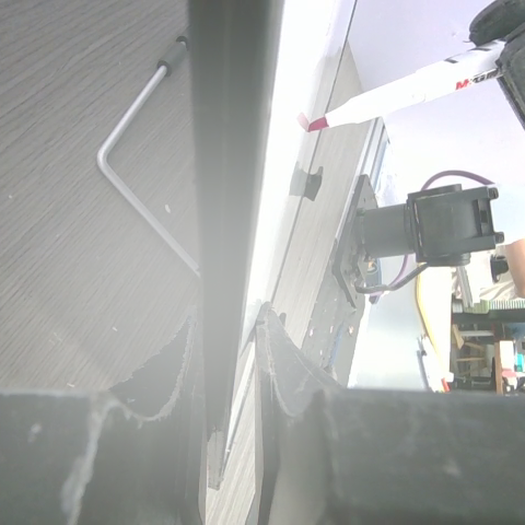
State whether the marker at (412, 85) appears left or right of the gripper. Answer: right
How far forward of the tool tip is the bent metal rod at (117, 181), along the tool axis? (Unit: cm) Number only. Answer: 9.8
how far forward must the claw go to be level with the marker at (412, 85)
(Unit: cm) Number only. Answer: 4.2
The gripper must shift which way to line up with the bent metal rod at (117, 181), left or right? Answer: left
